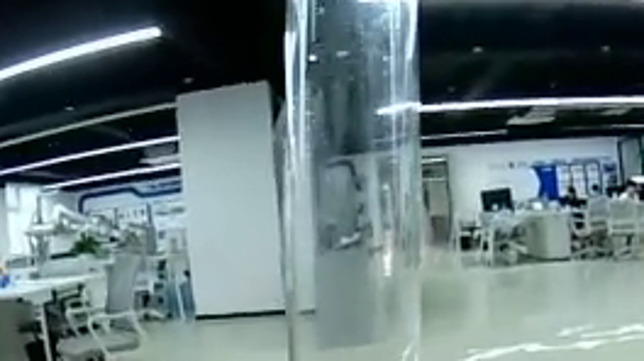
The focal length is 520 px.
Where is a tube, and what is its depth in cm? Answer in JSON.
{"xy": [357, 191], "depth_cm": 8.1}
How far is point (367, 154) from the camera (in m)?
0.080
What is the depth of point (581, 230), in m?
5.720
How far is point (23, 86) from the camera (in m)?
4.055
